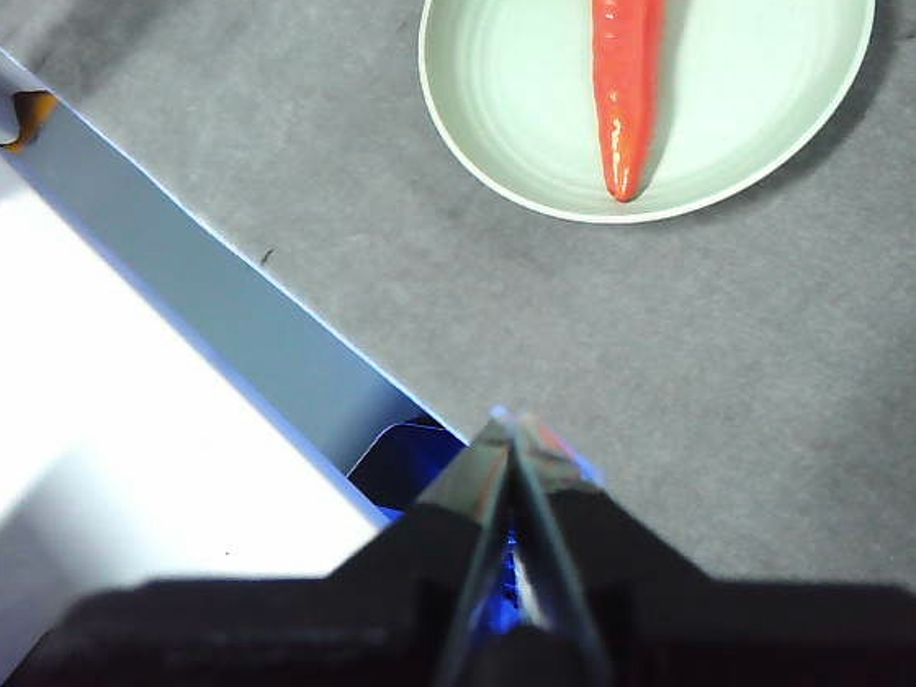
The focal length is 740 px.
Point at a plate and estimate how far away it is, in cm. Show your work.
Position in the image: (763, 49)
Endpoints: (417, 62), (861, 62)
Span in the image = 861 - 417 = 444 px
Physical span ≈ 19.0 cm
Distance from the camera = focal length · physical span / span in the image = 740 · 19.0 / 444 = 31.7 cm
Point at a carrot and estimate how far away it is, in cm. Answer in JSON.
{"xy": [627, 35], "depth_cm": 31.5}
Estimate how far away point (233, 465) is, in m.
0.376
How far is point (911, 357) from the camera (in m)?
0.281
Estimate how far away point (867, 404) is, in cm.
28.1
